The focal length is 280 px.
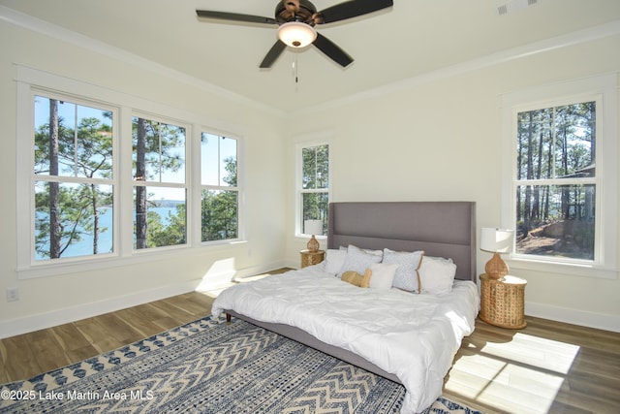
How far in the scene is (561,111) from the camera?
3215mm

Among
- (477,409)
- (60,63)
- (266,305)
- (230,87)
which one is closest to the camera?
(477,409)

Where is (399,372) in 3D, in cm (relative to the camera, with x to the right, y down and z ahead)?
(55, 102, 173)

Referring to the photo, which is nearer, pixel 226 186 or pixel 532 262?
pixel 532 262

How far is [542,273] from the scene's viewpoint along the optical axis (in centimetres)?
323

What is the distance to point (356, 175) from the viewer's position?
4.65 metres

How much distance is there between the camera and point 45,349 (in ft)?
8.29

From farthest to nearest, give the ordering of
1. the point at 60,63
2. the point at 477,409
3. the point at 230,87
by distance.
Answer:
1. the point at 230,87
2. the point at 60,63
3. the point at 477,409

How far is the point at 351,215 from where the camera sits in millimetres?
4395

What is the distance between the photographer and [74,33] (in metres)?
3.05

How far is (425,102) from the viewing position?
13.1 ft

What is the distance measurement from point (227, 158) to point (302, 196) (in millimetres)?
1613

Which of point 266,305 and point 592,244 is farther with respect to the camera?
point 592,244

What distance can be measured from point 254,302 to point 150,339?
1.10 m

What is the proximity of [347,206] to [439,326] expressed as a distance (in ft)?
8.49

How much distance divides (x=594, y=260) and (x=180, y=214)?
5151 mm

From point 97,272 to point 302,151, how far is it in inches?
148

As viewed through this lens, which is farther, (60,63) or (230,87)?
(230,87)

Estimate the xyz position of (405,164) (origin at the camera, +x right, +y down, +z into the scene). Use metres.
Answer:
(1.41, -0.63, 4.17)

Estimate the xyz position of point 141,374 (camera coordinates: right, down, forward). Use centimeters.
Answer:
(-130, 129, 217)

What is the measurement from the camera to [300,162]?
558 centimetres

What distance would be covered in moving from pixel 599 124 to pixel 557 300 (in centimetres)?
194

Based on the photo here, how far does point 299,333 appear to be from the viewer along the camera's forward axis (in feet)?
7.83
